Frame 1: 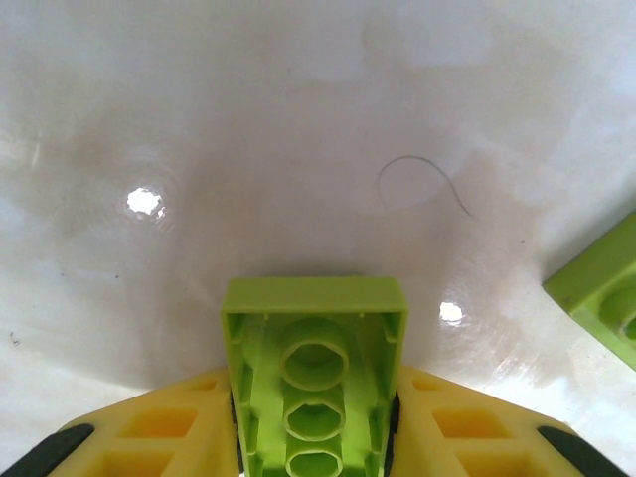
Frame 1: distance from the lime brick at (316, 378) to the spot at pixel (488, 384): 2.0 inches
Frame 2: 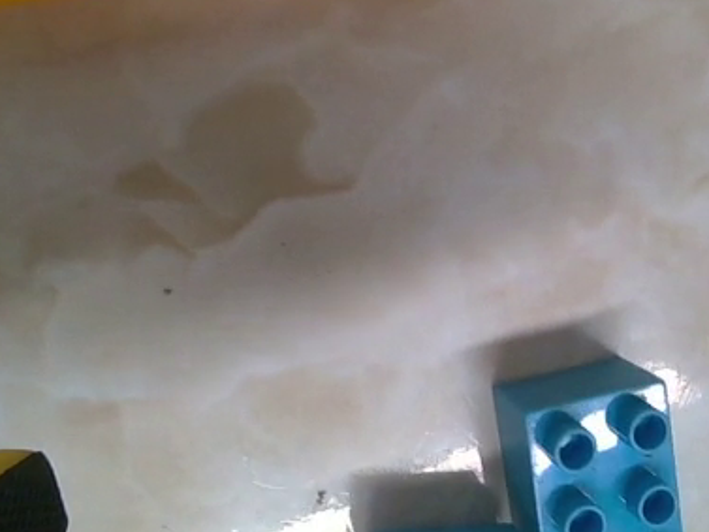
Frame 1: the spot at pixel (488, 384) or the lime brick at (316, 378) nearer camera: The lime brick at (316, 378)
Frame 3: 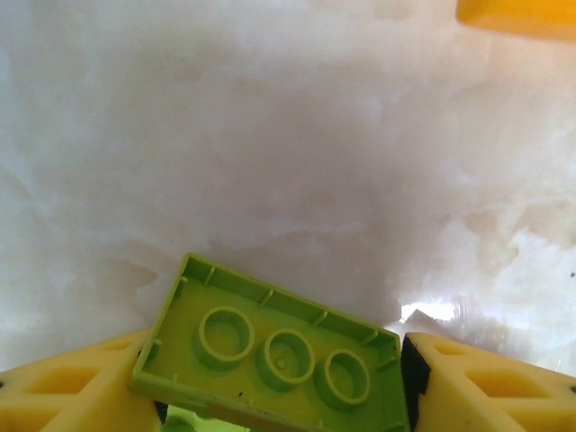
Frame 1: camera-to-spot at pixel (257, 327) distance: 2.9 inches
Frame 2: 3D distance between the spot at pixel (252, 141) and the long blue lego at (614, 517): 4.2 inches
